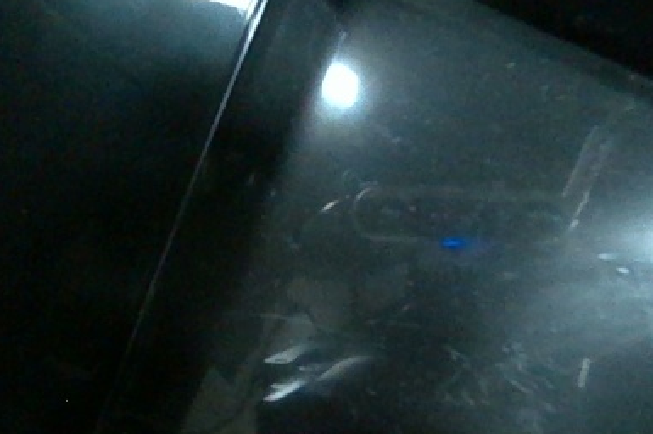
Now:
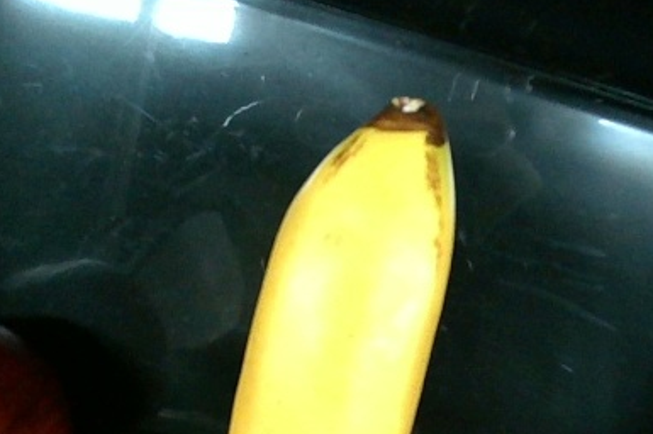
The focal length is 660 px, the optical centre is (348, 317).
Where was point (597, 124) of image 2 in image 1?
out of view
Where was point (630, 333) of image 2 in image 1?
out of view
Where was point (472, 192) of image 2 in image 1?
out of view
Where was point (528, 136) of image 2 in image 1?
out of view
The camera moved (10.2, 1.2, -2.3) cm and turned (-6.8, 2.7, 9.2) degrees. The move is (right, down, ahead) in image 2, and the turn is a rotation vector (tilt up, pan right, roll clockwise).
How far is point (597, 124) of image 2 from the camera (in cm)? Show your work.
Match in image 1: out of view, so can't triangulate
Depth by eye ≈ 17.3 cm
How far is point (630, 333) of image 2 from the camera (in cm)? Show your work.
Match in image 1: out of view, so can't triangulate
Depth by eye ≈ 18.8 cm
